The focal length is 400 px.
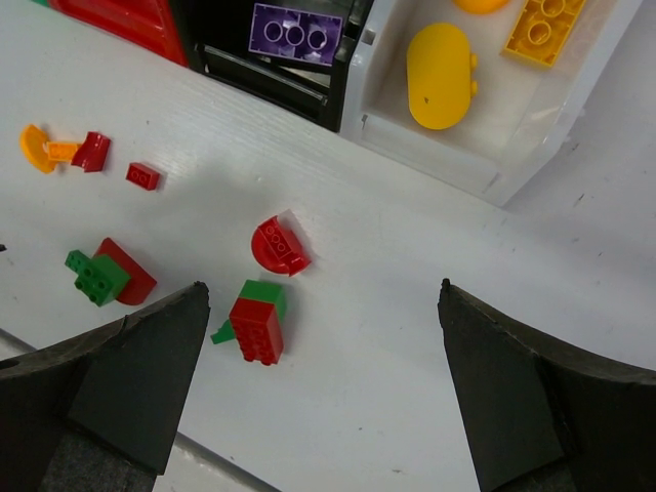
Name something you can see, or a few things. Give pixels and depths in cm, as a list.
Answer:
- red rounded brick [280, 246]: 32.1 cm
- orange-yellow plate [544, 27]: 24.6 cm
- purple plate [295, 31]: 27.6 cm
- red block [256, 329]: 31.1 cm

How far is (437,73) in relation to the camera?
25.3 centimetres

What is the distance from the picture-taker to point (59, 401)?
0.235 ft

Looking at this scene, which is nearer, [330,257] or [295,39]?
[295,39]

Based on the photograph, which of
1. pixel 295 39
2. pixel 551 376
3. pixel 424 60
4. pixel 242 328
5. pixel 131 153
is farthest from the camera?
pixel 131 153

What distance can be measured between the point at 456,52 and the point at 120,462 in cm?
26.1

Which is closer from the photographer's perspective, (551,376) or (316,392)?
(551,376)

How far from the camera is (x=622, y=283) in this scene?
0.288 metres

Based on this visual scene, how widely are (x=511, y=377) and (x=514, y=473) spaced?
0.021 metres

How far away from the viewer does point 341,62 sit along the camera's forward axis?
0.224 m

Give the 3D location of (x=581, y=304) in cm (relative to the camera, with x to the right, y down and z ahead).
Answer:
(18.3, 4.5, 29.7)

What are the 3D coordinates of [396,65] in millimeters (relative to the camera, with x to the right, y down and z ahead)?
(42, -126, 282)

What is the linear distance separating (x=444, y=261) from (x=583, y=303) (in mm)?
106

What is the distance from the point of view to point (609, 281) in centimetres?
28.9

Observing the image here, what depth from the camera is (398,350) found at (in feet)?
1.107

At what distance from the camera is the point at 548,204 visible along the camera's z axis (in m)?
0.287

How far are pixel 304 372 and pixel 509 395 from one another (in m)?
0.294

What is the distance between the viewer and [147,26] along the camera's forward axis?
27.3 cm
